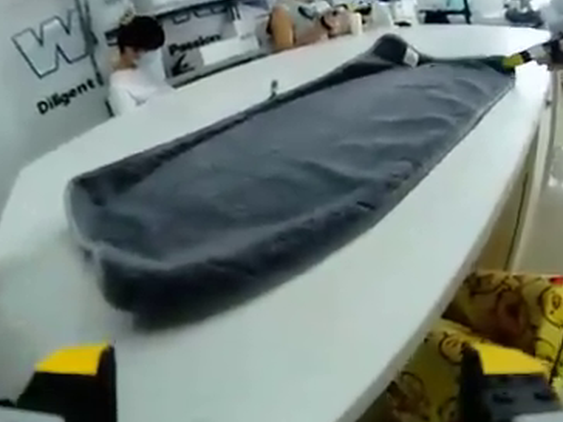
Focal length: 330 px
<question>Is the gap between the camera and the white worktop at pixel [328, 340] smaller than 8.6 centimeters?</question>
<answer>no</answer>
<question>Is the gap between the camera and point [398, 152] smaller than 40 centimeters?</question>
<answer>yes</answer>
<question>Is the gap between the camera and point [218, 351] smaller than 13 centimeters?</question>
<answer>no</answer>
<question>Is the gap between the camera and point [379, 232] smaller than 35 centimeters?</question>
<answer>yes</answer>
